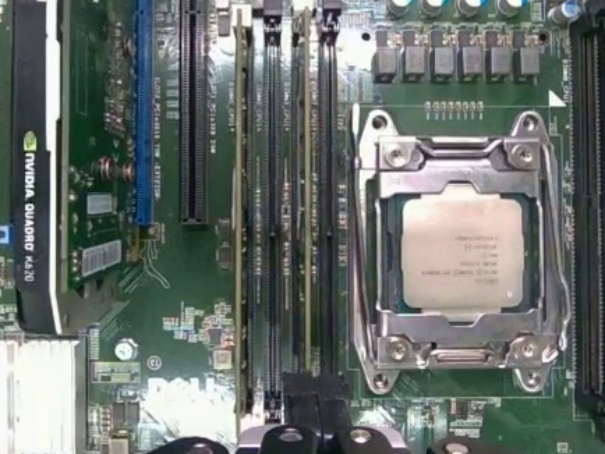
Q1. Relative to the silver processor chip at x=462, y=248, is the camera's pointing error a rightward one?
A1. No

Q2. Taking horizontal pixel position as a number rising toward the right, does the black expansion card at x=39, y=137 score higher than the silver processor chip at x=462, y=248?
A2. No

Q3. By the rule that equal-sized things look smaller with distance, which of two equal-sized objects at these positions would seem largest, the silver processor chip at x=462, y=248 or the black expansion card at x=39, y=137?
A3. The black expansion card

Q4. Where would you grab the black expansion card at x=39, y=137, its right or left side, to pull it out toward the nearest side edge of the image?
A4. Left

